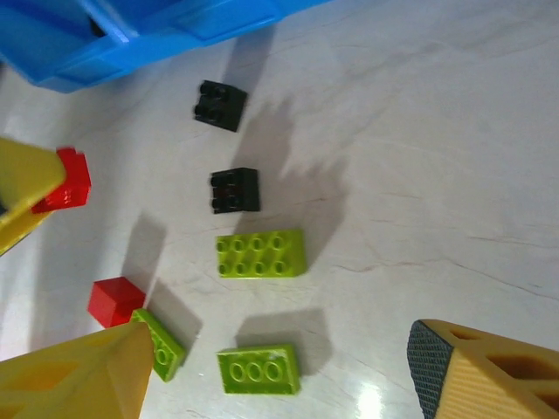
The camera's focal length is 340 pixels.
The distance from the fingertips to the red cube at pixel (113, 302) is twenty-six centimetres.
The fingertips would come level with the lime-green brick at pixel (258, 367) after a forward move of ten centimetres.
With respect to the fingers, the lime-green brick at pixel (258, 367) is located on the left.
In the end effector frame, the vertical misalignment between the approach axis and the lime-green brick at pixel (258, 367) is fourteen centimetres down.
